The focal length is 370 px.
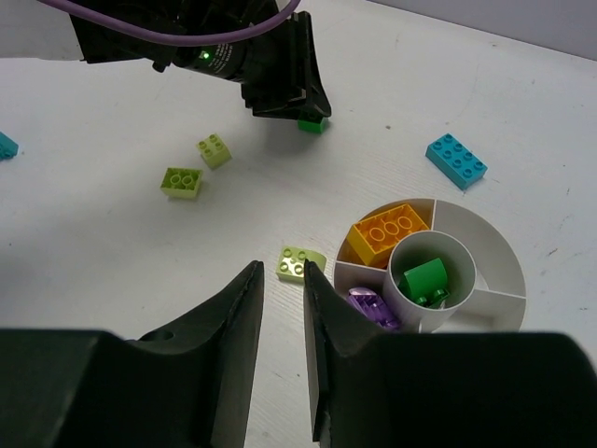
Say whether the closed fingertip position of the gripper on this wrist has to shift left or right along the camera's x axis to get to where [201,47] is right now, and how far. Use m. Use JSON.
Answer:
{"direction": "left", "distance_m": 0.074}

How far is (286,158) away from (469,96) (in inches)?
9.97

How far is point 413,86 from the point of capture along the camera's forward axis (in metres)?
0.494

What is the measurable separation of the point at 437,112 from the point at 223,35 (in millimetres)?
299

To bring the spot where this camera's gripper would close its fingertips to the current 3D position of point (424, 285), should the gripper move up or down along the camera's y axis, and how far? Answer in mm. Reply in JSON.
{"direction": "down", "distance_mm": 27}

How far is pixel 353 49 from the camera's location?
0.539m

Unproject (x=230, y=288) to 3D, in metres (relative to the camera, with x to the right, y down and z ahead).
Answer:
(-0.021, 0.018, 0.112)

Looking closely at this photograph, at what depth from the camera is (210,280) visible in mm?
412

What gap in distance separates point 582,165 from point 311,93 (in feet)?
1.051

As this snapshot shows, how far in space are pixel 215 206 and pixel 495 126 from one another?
1.191 feet

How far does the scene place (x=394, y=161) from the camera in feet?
1.467

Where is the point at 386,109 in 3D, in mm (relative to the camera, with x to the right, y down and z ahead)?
(116, -159, 483)

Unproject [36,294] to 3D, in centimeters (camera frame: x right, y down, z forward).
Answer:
(-31.5, 7.8, 43.4)

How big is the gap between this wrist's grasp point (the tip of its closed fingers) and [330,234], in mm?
271

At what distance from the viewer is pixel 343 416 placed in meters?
0.060

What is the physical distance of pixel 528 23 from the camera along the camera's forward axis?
482 millimetres

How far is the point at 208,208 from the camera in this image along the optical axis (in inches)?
17.85

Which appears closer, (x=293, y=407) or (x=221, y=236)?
(x=293, y=407)

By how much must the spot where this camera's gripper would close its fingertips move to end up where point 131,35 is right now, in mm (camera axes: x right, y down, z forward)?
(-111, -152, 104)

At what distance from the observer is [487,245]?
1.018ft

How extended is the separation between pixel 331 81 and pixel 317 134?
0.096 m

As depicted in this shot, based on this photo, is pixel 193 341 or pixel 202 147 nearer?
pixel 193 341

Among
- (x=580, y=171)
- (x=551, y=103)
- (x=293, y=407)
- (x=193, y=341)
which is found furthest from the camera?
(x=551, y=103)

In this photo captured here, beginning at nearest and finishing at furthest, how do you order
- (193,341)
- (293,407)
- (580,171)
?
(193,341)
(293,407)
(580,171)

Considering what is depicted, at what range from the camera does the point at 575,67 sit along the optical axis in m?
0.472

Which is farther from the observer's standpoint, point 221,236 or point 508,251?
point 221,236

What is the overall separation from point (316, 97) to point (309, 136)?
0.202 ft
